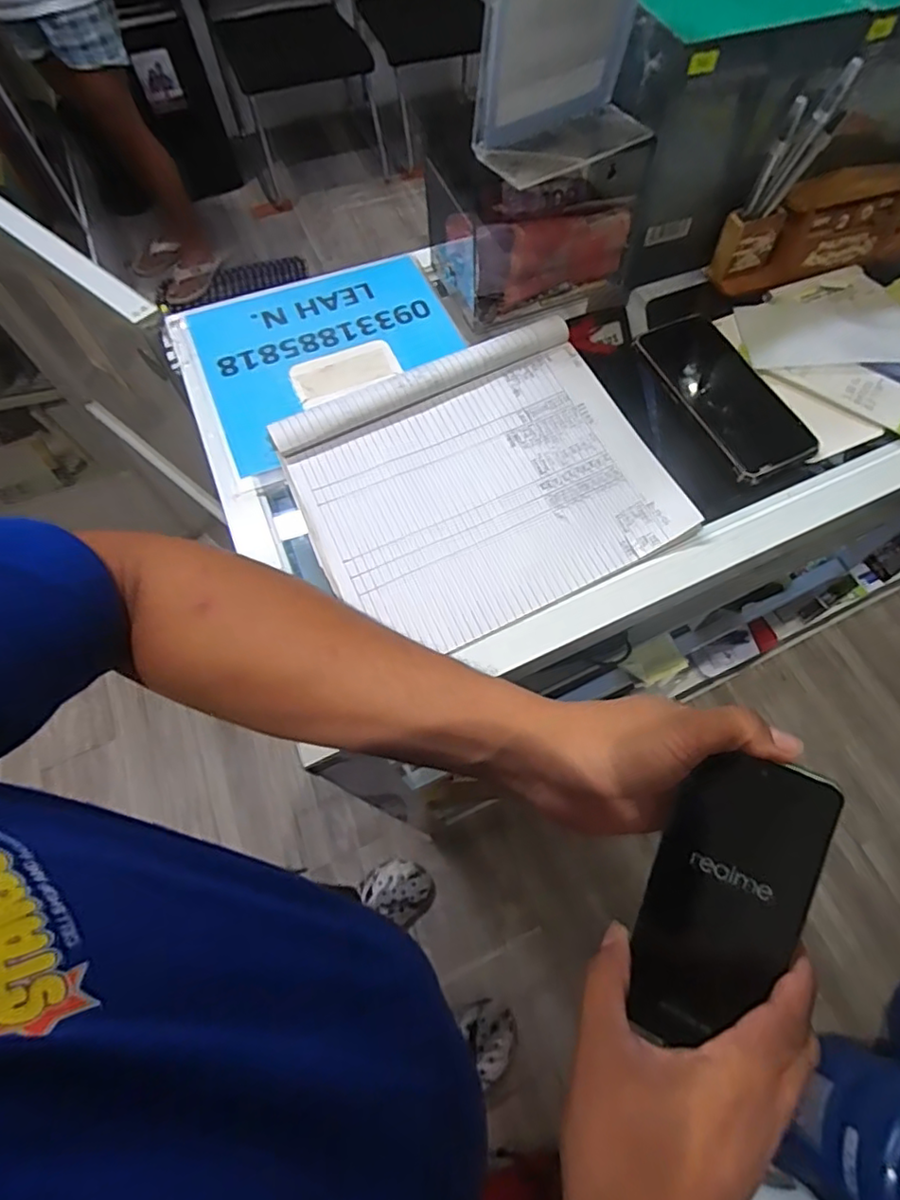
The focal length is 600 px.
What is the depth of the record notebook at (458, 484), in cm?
43.5
